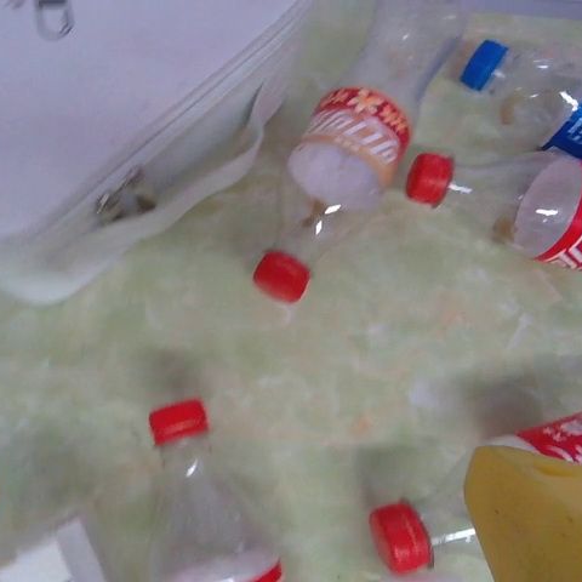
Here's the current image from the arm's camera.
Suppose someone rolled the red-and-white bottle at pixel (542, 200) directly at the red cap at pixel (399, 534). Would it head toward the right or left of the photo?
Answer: left
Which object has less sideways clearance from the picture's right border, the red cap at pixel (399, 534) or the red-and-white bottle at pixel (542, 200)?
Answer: the red-and-white bottle
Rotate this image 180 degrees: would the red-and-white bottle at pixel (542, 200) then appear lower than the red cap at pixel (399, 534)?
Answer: yes
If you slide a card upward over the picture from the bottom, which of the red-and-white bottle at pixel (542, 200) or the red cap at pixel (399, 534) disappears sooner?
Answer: the red cap
